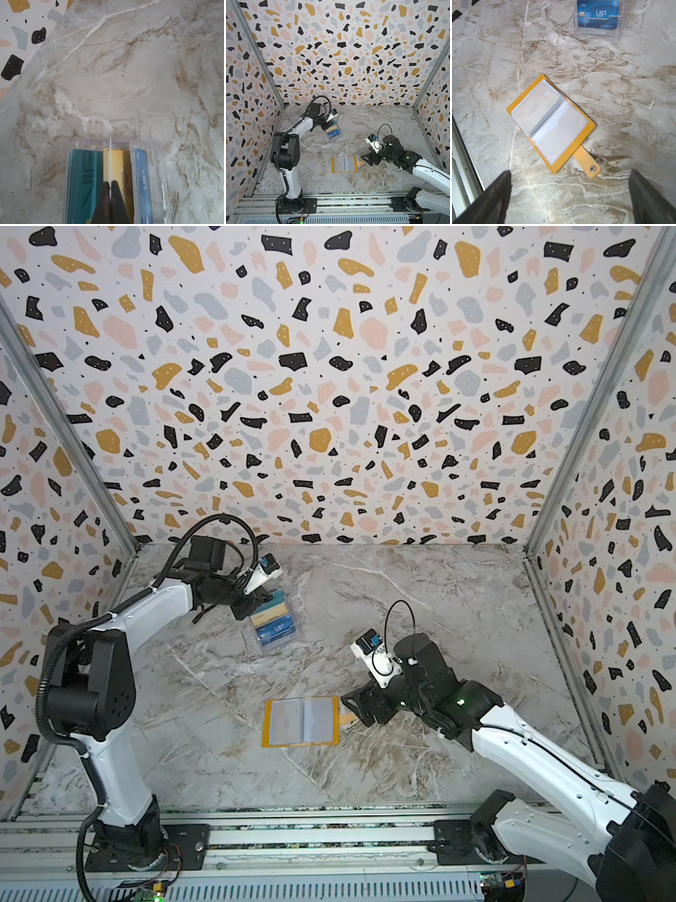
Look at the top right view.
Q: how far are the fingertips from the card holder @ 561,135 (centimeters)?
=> From the fingertips, the distance to the card holder @ 561,135 comes to 16.5 cm.
